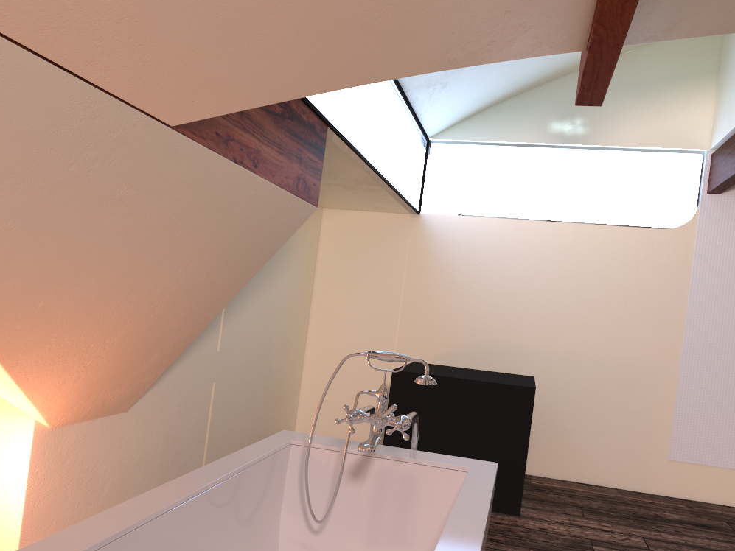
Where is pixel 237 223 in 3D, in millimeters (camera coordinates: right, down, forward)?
(-468, -187, 2369)

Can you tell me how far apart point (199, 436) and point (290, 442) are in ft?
5.35

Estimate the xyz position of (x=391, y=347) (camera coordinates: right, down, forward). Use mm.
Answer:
(188, 573, 5180)

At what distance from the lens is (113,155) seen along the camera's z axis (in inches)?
62.6

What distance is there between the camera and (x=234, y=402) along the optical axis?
4.12 m

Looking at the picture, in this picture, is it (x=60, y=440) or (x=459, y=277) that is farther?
(x=459, y=277)

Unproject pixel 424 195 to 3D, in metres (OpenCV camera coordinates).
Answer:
(0.45, -0.64, 5.24)

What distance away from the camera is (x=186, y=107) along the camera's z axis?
1.62m

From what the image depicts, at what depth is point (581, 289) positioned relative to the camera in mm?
4869

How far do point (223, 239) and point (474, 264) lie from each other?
3020mm

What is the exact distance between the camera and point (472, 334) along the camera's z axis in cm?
503

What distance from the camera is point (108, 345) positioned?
2331mm

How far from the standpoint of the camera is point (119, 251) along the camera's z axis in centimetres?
192

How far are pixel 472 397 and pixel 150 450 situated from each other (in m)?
1.86

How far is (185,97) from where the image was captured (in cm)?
158

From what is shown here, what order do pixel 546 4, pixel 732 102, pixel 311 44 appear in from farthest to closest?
1. pixel 732 102
2. pixel 546 4
3. pixel 311 44

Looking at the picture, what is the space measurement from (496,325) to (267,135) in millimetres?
3159

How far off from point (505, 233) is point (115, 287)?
11.6ft

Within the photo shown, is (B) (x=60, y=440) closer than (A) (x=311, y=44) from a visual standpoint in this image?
No

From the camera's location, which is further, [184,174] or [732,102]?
[732,102]

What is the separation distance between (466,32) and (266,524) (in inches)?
63.9

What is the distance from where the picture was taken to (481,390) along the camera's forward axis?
12.8 feet

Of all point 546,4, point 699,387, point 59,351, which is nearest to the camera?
point 546,4
